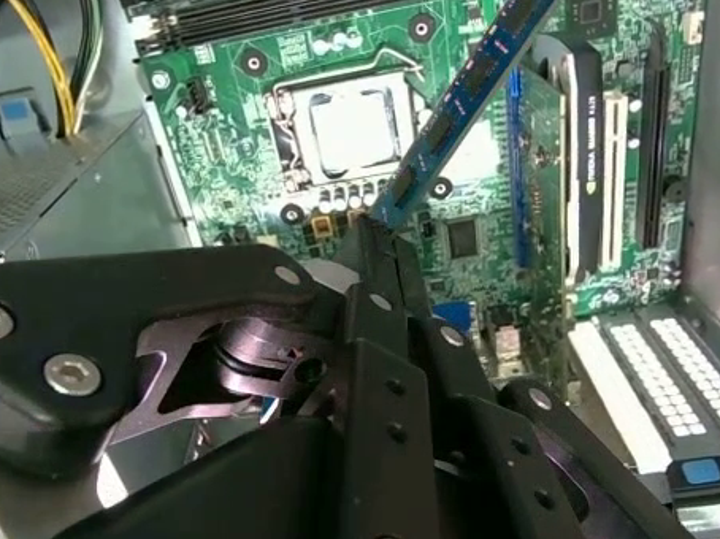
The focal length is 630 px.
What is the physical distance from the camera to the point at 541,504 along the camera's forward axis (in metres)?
0.086

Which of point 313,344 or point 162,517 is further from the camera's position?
point 313,344

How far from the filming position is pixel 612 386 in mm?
303

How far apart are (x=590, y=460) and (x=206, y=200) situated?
9.65 inches

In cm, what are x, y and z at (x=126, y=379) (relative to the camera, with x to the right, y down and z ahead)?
(-2.8, 1.3, 7.4)

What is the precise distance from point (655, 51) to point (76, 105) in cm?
25.2

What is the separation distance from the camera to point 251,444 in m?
0.079

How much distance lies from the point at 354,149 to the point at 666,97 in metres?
0.140

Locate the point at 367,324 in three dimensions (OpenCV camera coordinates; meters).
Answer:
(0.001, 0.010, 0.112)

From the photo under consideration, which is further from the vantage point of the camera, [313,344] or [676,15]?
[676,15]

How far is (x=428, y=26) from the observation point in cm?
27.7

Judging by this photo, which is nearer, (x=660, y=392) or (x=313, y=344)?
(x=313, y=344)

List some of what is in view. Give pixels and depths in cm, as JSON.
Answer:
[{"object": "ram", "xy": [474, 84], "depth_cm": 17.3}, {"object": "board", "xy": [363, 37], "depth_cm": 27.8}, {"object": "processor socket", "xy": [356, 121], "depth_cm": 29.1}]

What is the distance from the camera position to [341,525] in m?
0.064

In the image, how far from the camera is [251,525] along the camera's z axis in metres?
0.067

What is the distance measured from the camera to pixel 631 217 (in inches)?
12.72

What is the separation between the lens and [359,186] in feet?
1.009

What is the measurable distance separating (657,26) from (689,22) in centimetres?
1.3
